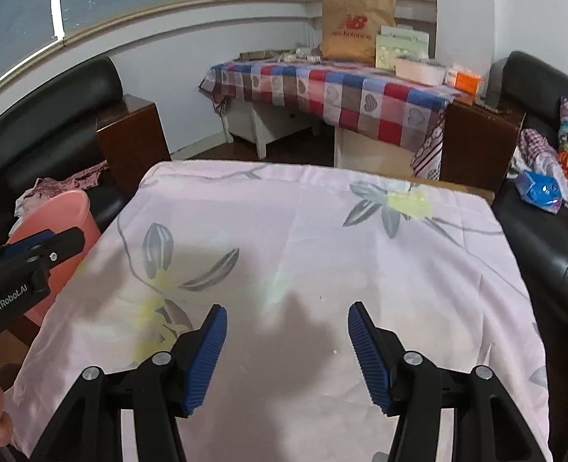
Of the surface at [158, 172] and the surface at [122, 349], which has the smaller depth?
1. the surface at [158, 172]
2. the surface at [122, 349]
2
Quick one: depth of the surface at [289, 326]?
1. 2 in
2. 7 in
3. 3 in
2
Depth to the surface at [383, 316], please.
1. 3 in
2. 7 in
3. 15 in
2
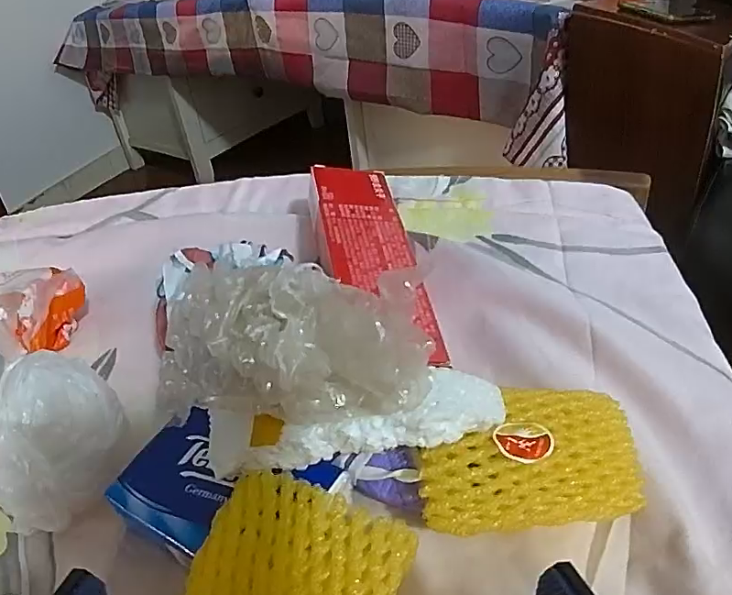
Of the surface at [25, 189] and the surface at [35, 555], which has the smaller depth?
1. the surface at [35, 555]
2. the surface at [25, 189]
1
Quick one: depth of the surface at [484, 51]?
1. 28 in
2. 44 in
3. 71 in
4. 113 in
1
Depth to the surface at [649, 431], please.
1. 13 in
2. 8 in
2
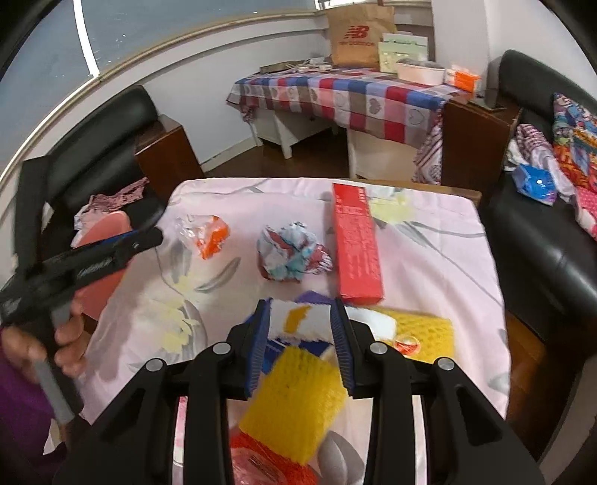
Of the surface at [310, 393] and the surface at [226, 155], which has the smaller depth?
1. the surface at [226, 155]
2. the surface at [310, 393]
2
Quick one: depth of the surface at [134, 203]?
1. 50 in
2. 27 in
3. 14 in
4. 93 in
2
Depth to the surface at [487, 268], please.
1. 4 in
2. 1 in
3. 7 in
4. 2 in
3
